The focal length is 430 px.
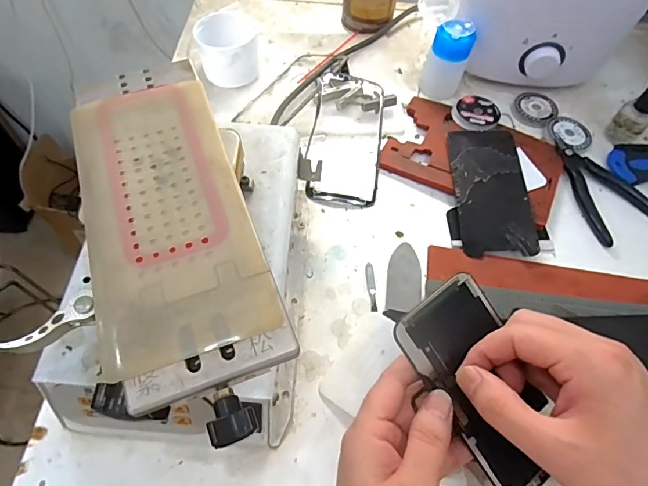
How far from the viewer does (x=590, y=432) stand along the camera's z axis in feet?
0.681

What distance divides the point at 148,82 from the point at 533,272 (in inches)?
13.17

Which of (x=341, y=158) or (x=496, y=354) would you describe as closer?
(x=496, y=354)

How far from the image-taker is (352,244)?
1.285 ft

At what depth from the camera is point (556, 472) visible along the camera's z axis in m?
0.213

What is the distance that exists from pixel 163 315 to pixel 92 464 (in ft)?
0.579

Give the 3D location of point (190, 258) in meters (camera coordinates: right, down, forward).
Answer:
(-0.064, 0.007, 0.205)

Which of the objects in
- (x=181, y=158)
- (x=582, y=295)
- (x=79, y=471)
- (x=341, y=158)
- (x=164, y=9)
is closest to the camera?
(x=181, y=158)

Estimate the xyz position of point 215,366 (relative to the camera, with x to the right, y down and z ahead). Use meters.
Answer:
(-0.046, 0.053, 0.183)

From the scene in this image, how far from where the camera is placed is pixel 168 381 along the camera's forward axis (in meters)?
0.178

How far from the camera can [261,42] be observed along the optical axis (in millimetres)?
509

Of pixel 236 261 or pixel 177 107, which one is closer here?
pixel 236 261

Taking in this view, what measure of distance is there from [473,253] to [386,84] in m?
0.220

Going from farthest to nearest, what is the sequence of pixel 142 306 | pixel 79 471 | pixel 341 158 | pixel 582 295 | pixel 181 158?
pixel 341 158 > pixel 582 295 > pixel 79 471 > pixel 181 158 > pixel 142 306

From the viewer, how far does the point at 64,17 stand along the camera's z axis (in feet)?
2.625

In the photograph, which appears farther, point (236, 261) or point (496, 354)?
point (496, 354)

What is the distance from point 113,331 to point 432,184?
321 millimetres

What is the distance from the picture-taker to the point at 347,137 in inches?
17.95

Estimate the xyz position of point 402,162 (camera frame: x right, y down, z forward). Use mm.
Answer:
(77, -80, 432)

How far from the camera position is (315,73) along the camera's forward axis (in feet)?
1.589

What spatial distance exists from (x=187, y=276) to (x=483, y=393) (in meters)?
0.172

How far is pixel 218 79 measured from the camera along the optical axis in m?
0.460

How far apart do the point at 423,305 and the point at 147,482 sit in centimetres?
21.9
